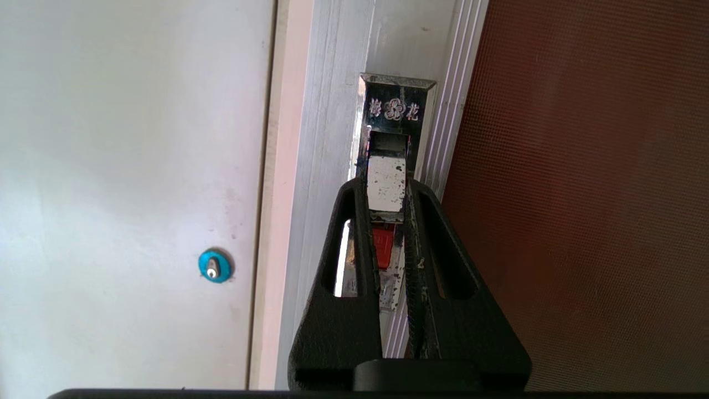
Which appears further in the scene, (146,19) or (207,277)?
(207,277)

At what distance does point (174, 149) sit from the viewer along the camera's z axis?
42.5 cm

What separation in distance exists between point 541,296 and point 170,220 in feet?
1.446

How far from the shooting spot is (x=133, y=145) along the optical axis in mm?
433

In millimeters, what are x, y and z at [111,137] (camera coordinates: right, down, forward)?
(-298, -78, 435)

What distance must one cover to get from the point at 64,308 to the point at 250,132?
43.8 cm

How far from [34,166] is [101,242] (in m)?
0.128

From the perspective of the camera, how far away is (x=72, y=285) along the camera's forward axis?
531 millimetres

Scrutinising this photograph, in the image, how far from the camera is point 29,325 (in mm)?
575

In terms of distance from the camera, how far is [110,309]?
1.750ft

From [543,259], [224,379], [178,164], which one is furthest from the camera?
[224,379]

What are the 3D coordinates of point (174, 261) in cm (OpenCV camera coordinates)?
(-24.5, 8.1, 48.2)

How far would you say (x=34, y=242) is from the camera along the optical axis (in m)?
0.515

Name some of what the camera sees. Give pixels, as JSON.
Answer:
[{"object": "engraved latch plate", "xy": [396, 108]}]

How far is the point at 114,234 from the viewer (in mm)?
484

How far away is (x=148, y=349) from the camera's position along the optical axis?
549mm

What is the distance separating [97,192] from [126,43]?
7.74 inches
